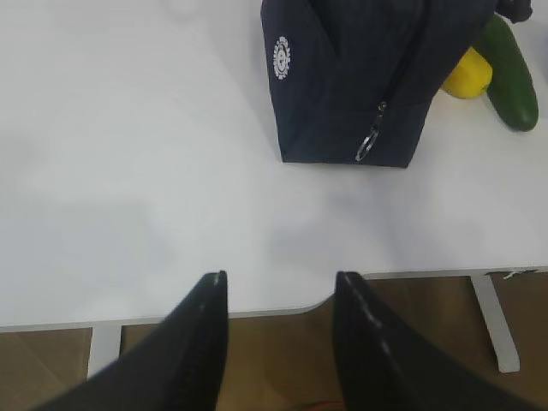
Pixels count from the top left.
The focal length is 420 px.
<question>Give me the depth of the bag at column 342, row 77.</question>
<answer>About 30.8 centimetres.</answer>
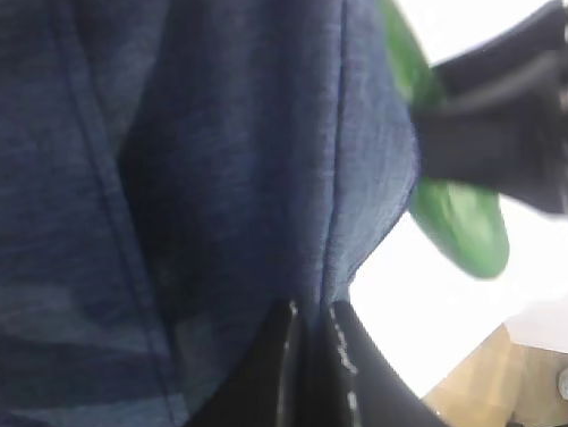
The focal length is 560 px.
<question>Give me the depth of pixel column 427, row 426.</question>
<answer>About 7.4 centimetres.</answer>
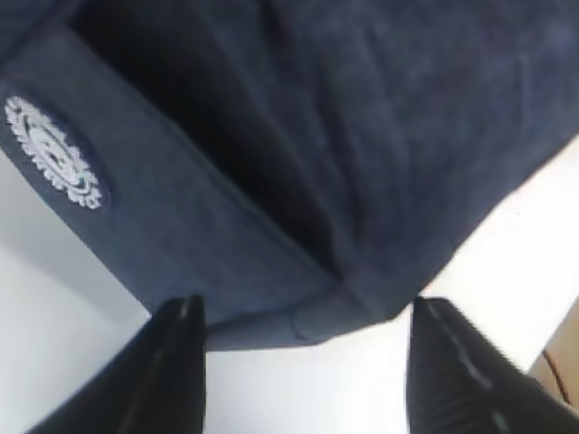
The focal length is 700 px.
<question>Give me the depth of pixel column 444, row 353.</question>
<answer>About 9.8 centimetres.</answer>
